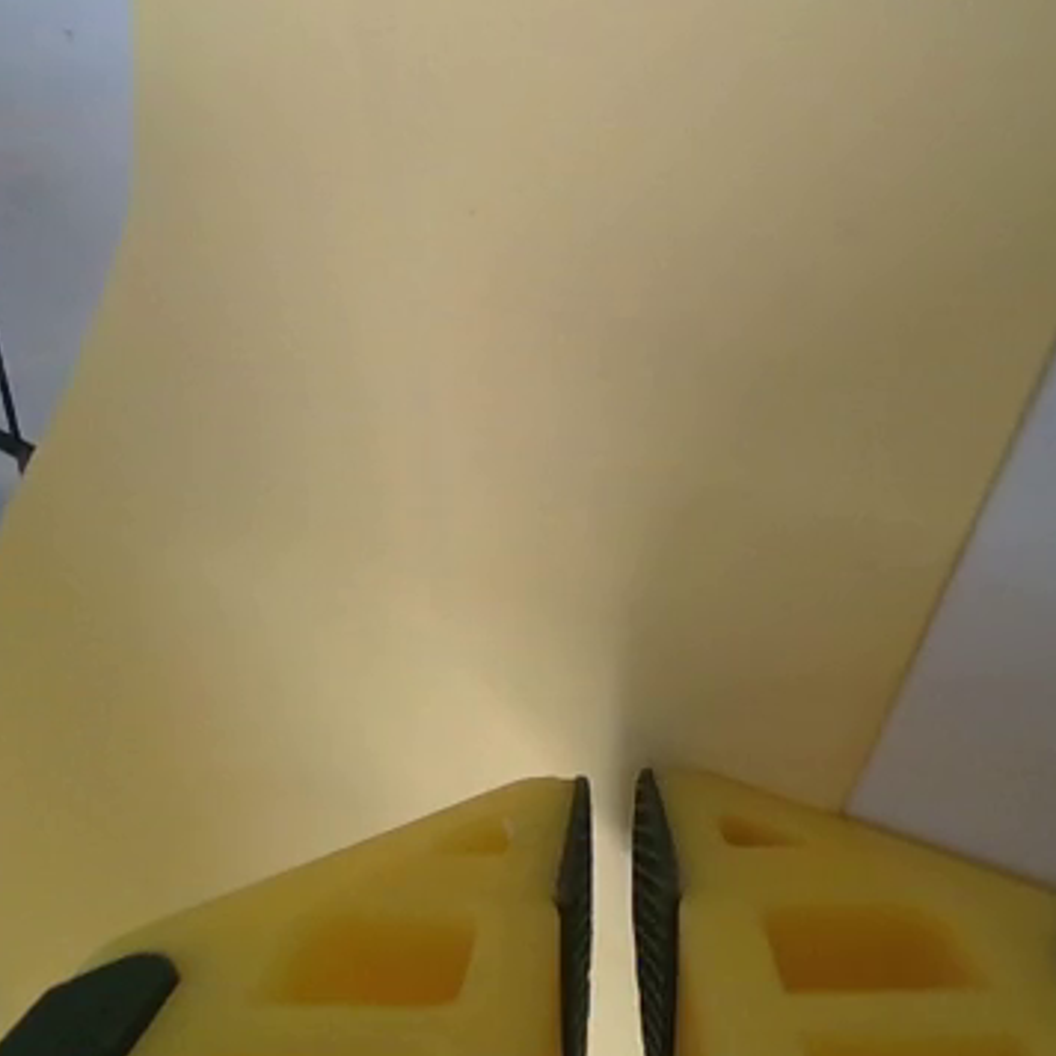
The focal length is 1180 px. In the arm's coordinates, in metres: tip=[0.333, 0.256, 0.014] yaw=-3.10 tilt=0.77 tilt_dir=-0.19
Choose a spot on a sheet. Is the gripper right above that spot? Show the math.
Sheet: at (627, 209)
Going straight down, the gripper lands at: (638, 821)
Gap right in the image ≈ 0.001 m
Gap up in the image ≈ 0.050 m
Image right, in the arm's axes = (cos(yaw), sin(yaw)) = (cos(-3.10), sin(-3.10)) = (-0.999, -0.042)
Image up, in the arm's axes = (-sin(yaw), cos(yaw)) = (0.042, -0.999)
Move = gap right × image right + gap up × image up = 0.001 × (-0.999, -0.042) + 0.050 × (0.042, -0.999) = (0.001, -0.050) m
New position = tip + move = (0.333, 0.256) + (0.001, -0.050) = (0.334, 0.206) m
Length of the move = √(0.001² + (-0.050)²) = 0.050 m
Lined up (within 0.02 m)? 0.050 ≥ 0.02, so no
